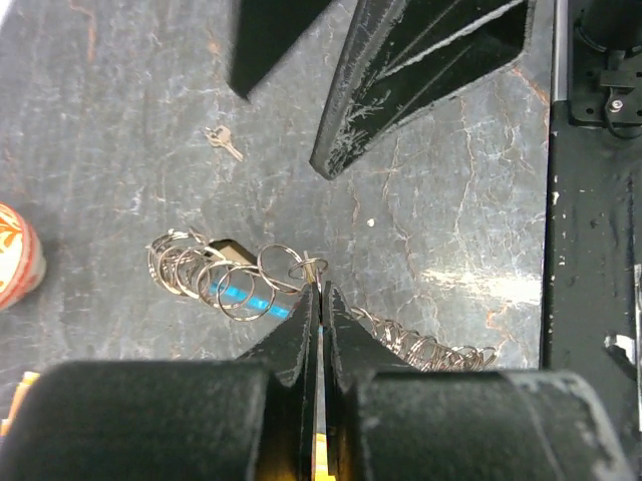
Depth of the surface at (x=237, y=30) from the viewer (m)? A rough figure will do.
=> Estimated at 0.16 m.
How much distance separates the camera from the surface at (x=385, y=260) (m)? A rough figure will do.
=> Somewhere near 0.35 m.
I want to know how far the surface at (x=123, y=21) is from the camera. (Unit: m) A rough figure will do.
=> I'd estimate 0.50 m.
Does the surface at (x=108, y=106) sit beyond the 0.3 m mark from the camera? Answer yes or no.
=> yes
